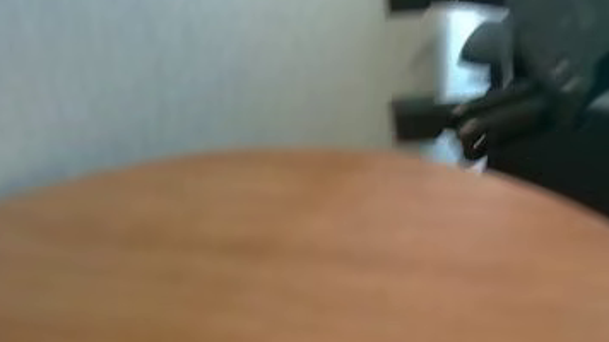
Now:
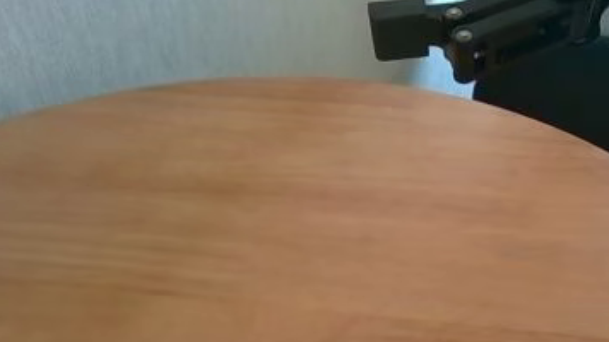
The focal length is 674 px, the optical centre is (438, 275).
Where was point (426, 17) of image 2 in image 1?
[436, 114]
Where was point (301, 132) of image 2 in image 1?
[325, 199]
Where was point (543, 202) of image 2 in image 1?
[543, 266]
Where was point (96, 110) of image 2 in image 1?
[139, 175]
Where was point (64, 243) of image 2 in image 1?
[109, 295]
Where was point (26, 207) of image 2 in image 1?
[75, 262]
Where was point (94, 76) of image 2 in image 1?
[136, 143]
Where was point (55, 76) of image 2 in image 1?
[102, 143]
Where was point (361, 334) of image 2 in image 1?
out of view
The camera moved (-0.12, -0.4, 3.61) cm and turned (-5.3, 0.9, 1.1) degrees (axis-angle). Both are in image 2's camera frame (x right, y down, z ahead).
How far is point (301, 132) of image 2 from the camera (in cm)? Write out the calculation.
Same point in image 1: (325, 199)
Lens distortion: small
Without the rotation = (325, 199) rotated by (5.3, -0.9, -1.1) degrees = (310, 137)
Disparity in x = 310 − 301 = 9 px, too small to triangulate
Depth by eye ≈ 44.9 cm
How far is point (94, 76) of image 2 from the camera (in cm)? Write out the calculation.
Same point in image 1: (136, 143)
Lens distortion: small
Without the rotation = (136, 143) rotated by (5.3, -0.9, -1.1) degrees = (113, 82)
Disparity in x = 113 − 94 = 19 px
Pixels from centre = 113 − 438 = -325 px
Depth = (focal length × move right − pixels from centre × move ahead) / disparity = (674 × (-0.12) − (-325) × 3.61) / 19 = (-80.88 − (-1173.25)) / 19 = 1092.37 / 19 = 57.5 cm
